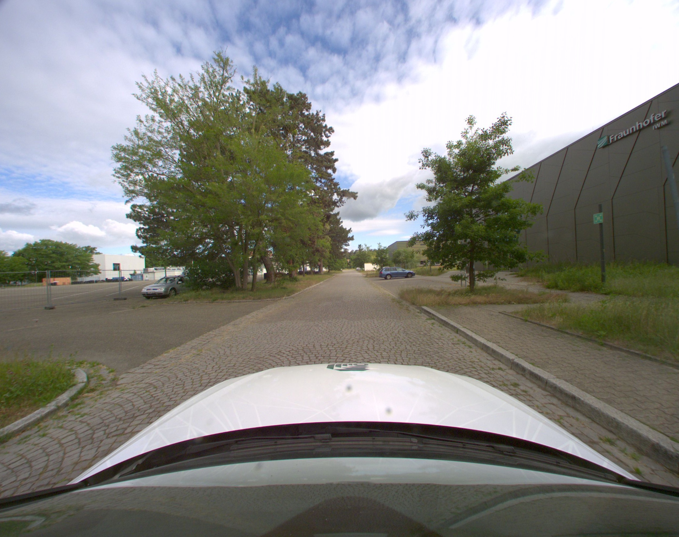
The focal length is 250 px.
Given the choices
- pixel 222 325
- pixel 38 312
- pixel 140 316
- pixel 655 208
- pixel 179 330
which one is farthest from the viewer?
pixel 655 208

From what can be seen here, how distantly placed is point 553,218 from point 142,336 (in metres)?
28.2

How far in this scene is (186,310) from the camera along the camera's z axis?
10976 millimetres

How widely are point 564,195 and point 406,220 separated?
17.9 m

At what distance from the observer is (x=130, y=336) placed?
6675 mm

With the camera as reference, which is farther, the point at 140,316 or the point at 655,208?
the point at 655,208

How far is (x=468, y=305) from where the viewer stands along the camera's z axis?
8.39 m

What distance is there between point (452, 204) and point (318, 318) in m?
6.04

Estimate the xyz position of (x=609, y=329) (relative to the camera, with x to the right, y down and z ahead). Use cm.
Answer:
(456, 106, 436)

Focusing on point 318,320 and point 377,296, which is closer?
point 318,320

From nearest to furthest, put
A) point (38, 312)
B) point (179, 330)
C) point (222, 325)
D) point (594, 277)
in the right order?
point (179, 330), point (222, 325), point (594, 277), point (38, 312)

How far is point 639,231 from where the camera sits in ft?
49.9

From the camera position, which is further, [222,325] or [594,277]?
[594,277]

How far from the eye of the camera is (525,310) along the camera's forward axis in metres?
6.43

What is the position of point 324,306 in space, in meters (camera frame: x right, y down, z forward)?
(-0.77, 1.56, 10.08)

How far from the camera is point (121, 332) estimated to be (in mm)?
7003

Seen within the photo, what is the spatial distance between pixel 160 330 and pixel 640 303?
432 inches

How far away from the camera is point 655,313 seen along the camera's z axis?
398 centimetres

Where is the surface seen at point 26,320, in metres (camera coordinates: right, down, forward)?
(-12.64, 2.08, 10.09)

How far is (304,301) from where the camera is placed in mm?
12241

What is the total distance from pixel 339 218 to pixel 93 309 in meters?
47.5

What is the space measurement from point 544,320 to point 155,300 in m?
19.1

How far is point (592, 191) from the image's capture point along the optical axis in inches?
710
